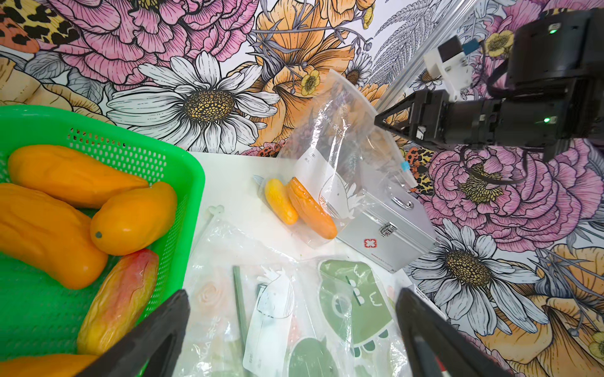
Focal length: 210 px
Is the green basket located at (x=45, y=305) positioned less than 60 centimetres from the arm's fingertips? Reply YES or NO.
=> YES
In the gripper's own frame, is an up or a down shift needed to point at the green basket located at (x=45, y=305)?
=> down
